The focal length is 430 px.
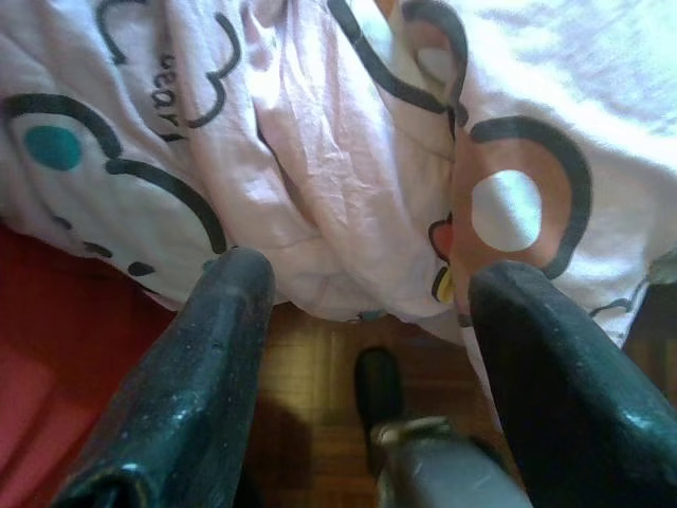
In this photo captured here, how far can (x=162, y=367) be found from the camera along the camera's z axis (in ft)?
0.196

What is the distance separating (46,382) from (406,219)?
0.305 m

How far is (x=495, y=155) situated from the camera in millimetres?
189

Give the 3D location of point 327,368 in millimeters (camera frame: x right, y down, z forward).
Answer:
(-20, 176, 668)

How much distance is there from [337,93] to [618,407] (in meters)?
0.201

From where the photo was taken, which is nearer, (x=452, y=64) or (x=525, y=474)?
(x=525, y=474)

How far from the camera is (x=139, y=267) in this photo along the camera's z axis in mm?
298

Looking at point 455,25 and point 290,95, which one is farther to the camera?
point 290,95

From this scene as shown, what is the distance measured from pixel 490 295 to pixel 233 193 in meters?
0.173

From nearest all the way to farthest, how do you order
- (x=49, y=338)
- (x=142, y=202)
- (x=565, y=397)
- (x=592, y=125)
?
(x=565, y=397)
(x=592, y=125)
(x=142, y=202)
(x=49, y=338)

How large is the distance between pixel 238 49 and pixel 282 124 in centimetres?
4.3

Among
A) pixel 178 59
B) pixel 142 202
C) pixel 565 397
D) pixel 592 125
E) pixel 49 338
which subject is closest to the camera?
pixel 565 397

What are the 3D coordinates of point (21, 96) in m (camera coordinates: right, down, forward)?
(-0.149, -0.075, 0.201)

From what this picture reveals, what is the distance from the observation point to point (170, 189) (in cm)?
23.9

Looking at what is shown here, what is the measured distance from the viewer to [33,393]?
32.2 centimetres

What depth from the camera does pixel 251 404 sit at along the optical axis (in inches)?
3.19

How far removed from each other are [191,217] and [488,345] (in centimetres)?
20.4

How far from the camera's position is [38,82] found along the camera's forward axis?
19.8cm

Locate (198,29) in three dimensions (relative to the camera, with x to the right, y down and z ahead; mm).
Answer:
(-69, -111, 208)

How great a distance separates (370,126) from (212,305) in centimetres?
17.4

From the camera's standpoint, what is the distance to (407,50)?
0.688ft

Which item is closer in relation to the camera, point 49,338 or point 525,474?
point 525,474

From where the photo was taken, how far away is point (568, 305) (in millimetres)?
75
